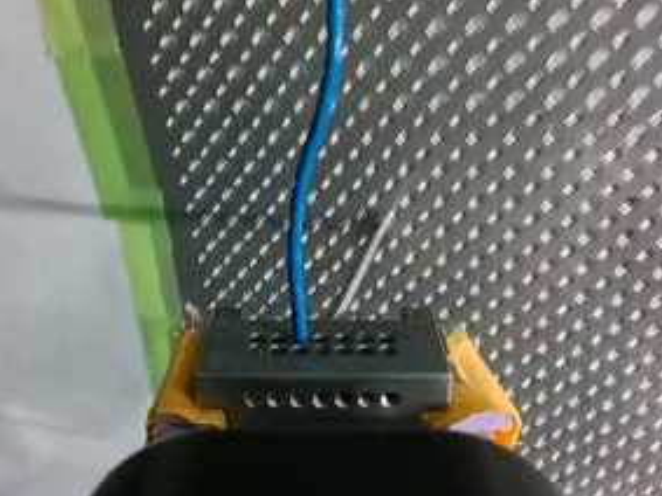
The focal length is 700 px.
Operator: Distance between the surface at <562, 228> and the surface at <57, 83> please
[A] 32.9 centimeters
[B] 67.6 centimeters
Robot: A
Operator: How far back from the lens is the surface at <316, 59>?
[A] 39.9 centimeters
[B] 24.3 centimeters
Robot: A
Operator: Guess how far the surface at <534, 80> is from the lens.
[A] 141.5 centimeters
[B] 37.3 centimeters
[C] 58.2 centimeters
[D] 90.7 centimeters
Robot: B
